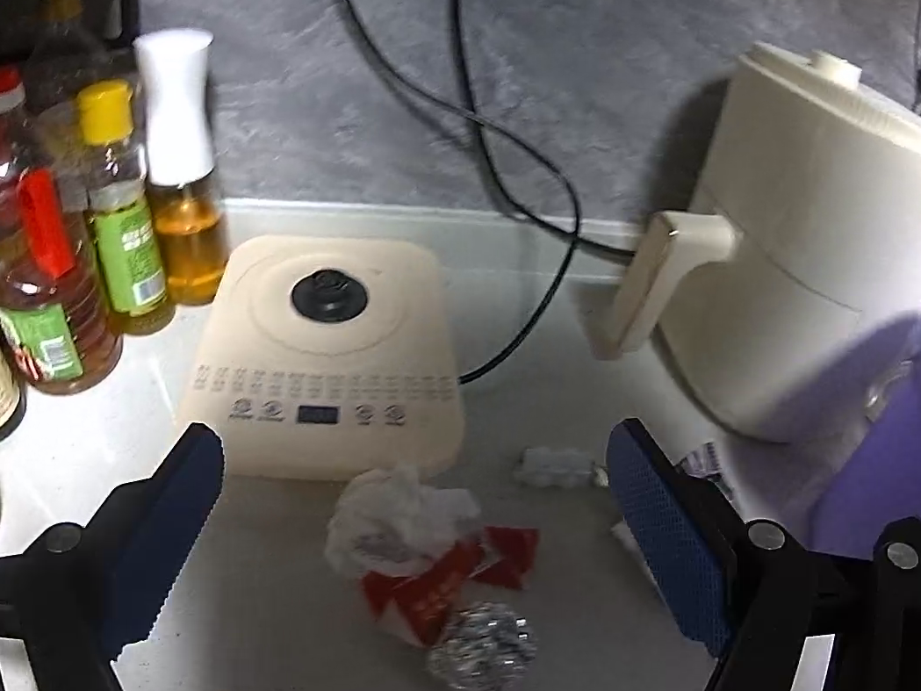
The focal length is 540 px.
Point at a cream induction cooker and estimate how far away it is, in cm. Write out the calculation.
Location: (327, 363)
Edge pixels: (196, 353), (455, 364)
Apparent size = √((455 − 196)² + (364 − 353)²) = 259 px
True size ≈ 17.0 cm
Distance = focal length × true size ÷ apparent size = 540 × 17.0 ÷ 259 = 35.4 cm
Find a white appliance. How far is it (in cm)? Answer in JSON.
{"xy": [834, 212], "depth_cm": 24.2}
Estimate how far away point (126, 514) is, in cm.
7.4
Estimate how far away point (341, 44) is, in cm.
37.6
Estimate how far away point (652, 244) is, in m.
0.34
